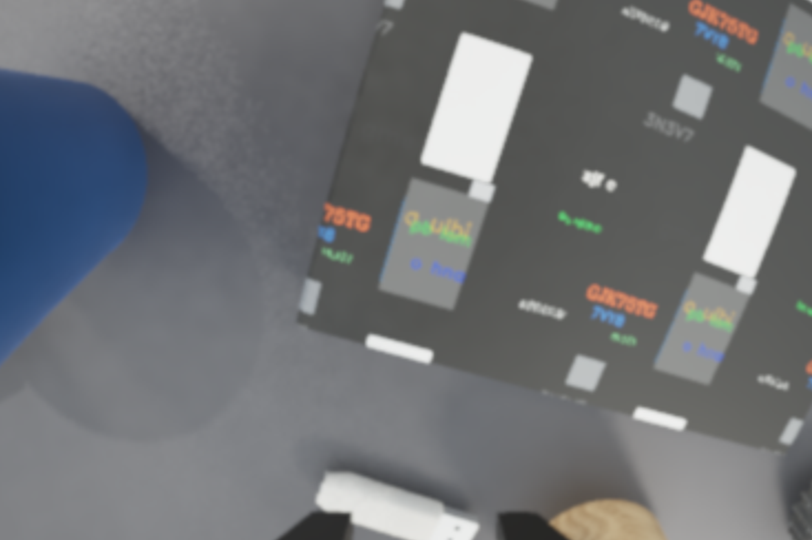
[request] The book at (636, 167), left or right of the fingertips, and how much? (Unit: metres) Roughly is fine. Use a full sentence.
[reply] To line the gripper up with the book at (636, 167), it needs to move 0.05 metres to the right.
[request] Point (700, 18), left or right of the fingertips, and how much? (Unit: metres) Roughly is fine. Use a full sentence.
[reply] To line the gripper up with point (700, 18), it needs to move 0.06 metres to the right.
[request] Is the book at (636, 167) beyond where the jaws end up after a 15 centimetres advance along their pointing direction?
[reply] No
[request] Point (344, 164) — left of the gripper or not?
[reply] Yes
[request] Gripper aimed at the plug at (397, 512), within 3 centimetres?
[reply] No
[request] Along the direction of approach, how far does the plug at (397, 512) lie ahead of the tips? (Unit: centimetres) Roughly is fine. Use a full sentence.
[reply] To be level with the plug at (397, 512), the gripper must still advance 7 centimetres.
